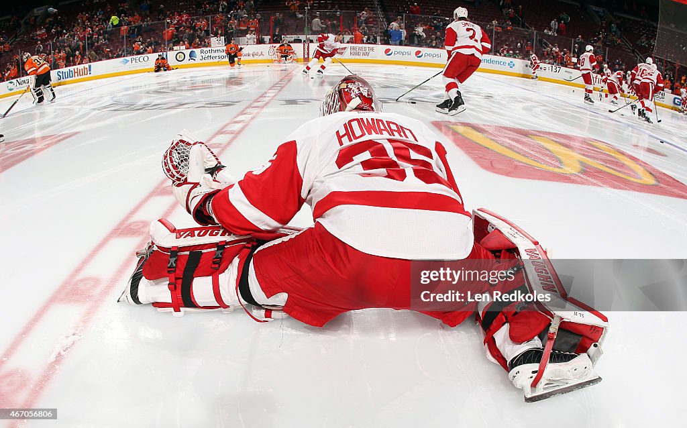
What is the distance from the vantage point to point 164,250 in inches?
74.7

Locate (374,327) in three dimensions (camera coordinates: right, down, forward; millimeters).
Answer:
(110, 411, 1843)

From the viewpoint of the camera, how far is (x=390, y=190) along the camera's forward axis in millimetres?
1567

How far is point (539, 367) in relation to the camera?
1.44m

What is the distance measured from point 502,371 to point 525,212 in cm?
172

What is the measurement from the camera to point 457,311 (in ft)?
5.87

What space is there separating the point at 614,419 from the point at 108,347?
5.16 feet

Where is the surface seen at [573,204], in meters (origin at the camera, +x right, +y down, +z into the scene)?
(1.52, -0.06, 3.36)

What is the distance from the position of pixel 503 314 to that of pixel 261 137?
12.5 feet

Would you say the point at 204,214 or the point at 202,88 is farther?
the point at 202,88

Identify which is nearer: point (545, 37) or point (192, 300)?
point (192, 300)

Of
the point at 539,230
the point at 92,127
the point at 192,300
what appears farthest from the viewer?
the point at 92,127

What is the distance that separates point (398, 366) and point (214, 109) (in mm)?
5896

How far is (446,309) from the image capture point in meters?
1.76

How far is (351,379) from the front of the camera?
61.9 inches

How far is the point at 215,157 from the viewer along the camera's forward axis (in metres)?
2.11

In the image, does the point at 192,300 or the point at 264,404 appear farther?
the point at 192,300

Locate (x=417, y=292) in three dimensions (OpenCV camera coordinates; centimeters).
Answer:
(24, 25, 162)

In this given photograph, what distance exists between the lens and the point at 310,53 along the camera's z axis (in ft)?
56.7

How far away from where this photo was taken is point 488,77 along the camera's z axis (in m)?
14.0

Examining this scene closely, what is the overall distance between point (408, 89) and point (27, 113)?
655 cm

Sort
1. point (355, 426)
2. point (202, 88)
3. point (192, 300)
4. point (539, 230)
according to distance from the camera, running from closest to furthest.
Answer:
point (355, 426)
point (192, 300)
point (539, 230)
point (202, 88)

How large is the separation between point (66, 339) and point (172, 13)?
19.7 meters
